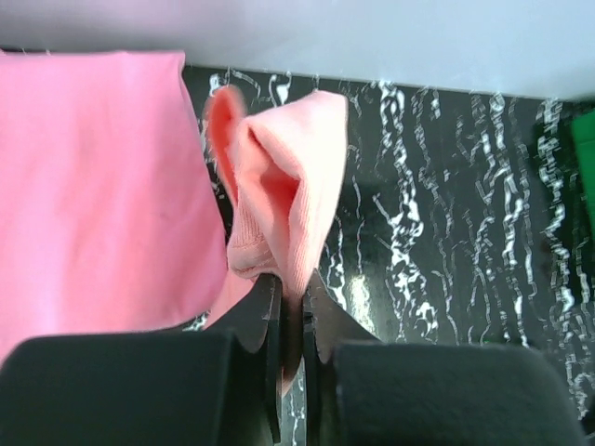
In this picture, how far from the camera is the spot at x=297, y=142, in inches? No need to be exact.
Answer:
About 5 inches from the camera.
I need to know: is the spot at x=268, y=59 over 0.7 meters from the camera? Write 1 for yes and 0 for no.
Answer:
0
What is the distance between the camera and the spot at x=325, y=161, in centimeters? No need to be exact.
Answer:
Looks like 14 centimeters.
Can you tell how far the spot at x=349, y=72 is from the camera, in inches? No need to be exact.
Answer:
I'd estimate 18 inches.
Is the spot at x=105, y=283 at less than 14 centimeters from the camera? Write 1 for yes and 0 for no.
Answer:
0
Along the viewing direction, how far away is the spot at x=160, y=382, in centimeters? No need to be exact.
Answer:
The spot at x=160, y=382 sits about 4 centimeters away.
